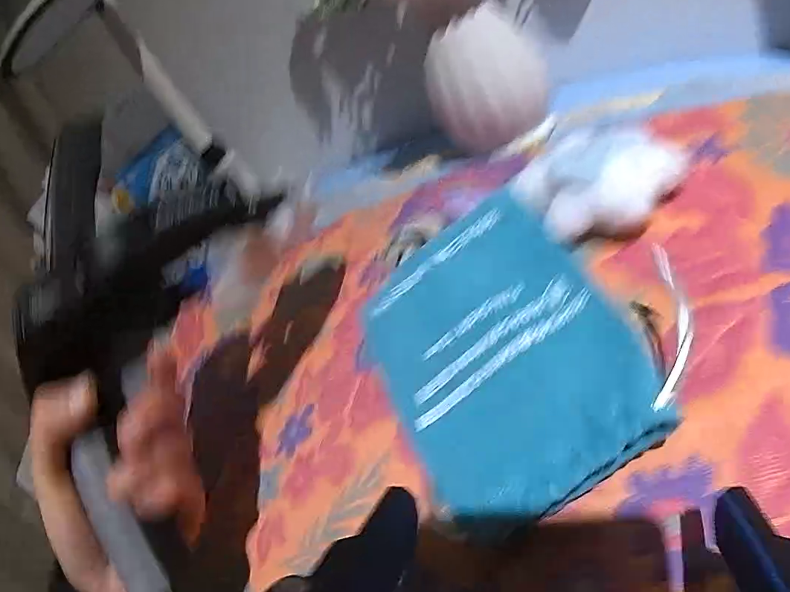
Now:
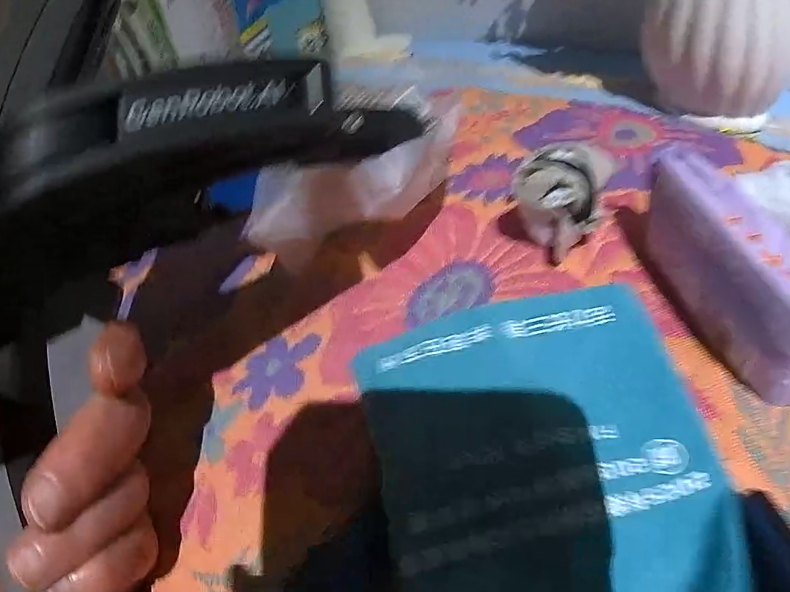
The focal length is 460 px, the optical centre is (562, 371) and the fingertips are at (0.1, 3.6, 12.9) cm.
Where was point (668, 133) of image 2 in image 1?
[481, 175]
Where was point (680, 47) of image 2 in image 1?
[455, 115]
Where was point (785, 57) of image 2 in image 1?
[533, 74]
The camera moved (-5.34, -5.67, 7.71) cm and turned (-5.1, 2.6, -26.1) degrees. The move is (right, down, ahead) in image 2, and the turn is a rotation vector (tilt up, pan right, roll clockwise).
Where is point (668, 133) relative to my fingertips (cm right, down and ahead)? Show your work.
Match in image 1: (481, 175)
Lens distortion: too large to triangulate
Depth by eye ≈ 21.7 cm
Right of the camera ≈ 5.6 cm
Down from the camera ≈ -12.7 cm
Offset = (right, down, depth) − fingertips = (5.6, -12.7, 21.7) − (0.1, 3.6, 12.9) = (5.5, -16.3, 8.8) cm
Is that point where the fingertips would close? no
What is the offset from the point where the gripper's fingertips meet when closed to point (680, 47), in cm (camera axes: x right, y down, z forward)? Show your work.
Match in image 1: (455, 115)
Lens distortion: too large to triangulate
Depth by eye ≈ 19.1 cm
Right of the camera ≈ 6.1 cm
Down from the camera ≈ -17.0 cm
Offset = (right, down, depth) − fingertips = (6.1, -17.0, 19.1) − (0.1, 3.6, 12.9) = (6.0, -20.6, 6.2) cm
Is that point where the fingertips would close? no
